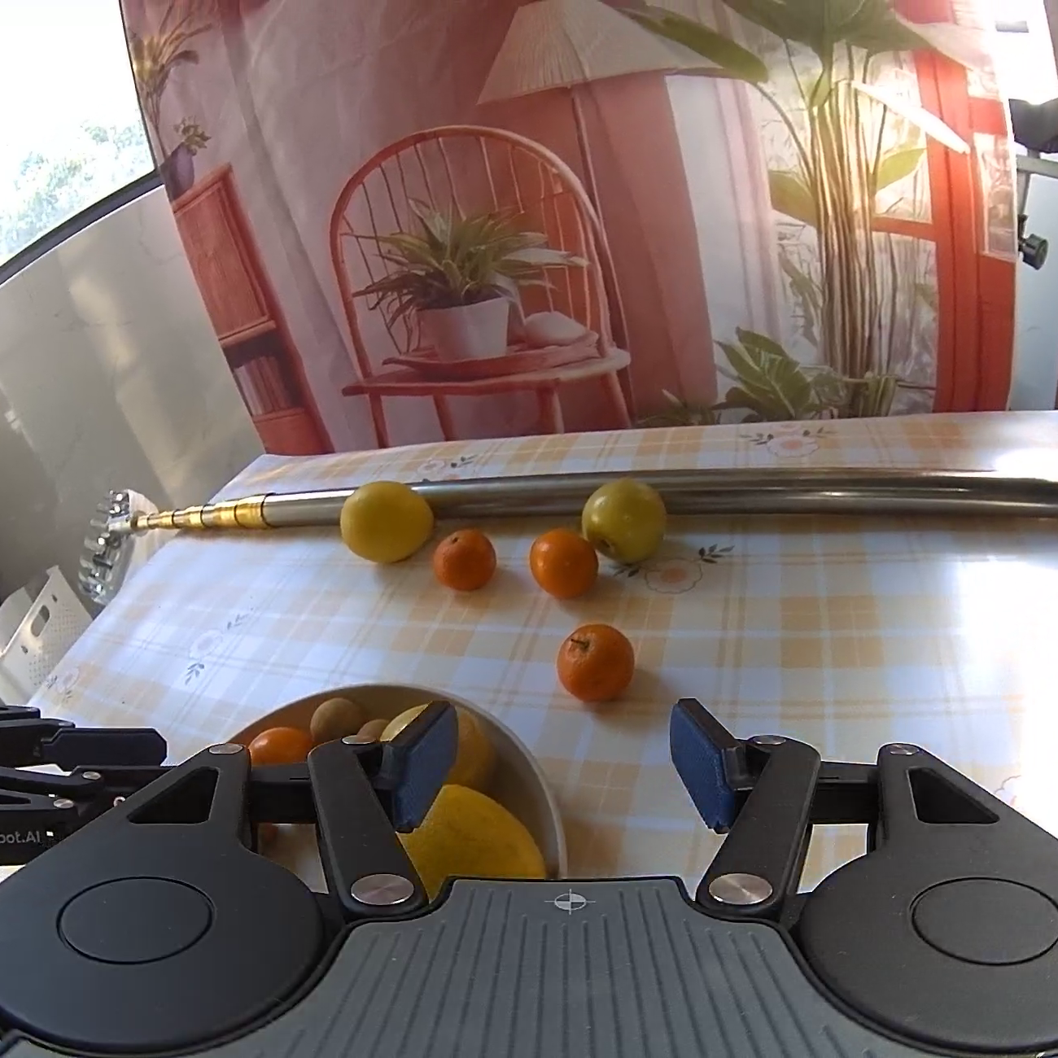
**Not the length, the width: how wide is the yellow-green fruit near (x=624, y=516)? [cm]**
4.5 cm

**need width of the yellow fruit near (x=385, y=523)
[cm]**
5.6 cm

**how far apart the yellow fruit near (x=385, y=523) and the yellow-green fruit near (x=624, y=516)
[cm]**
15.6 cm

